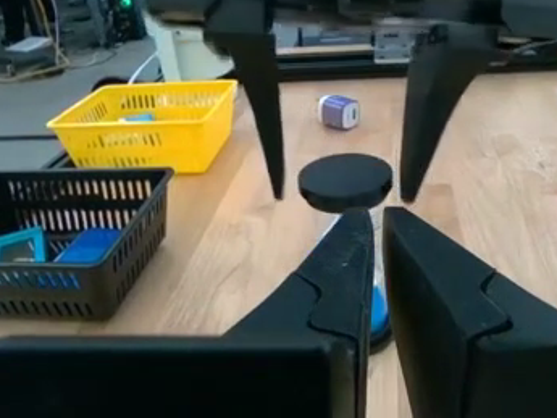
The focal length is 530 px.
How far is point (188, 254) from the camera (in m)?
0.370
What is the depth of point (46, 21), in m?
3.653
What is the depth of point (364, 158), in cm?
26.5
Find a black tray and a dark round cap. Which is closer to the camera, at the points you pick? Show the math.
Black tray: pixel (8, 194), depth: about 39.2 cm
Dark round cap: pixel (343, 181), depth: about 24.5 cm
Depths: 24.5 < 39.2
Answer: dark round cap
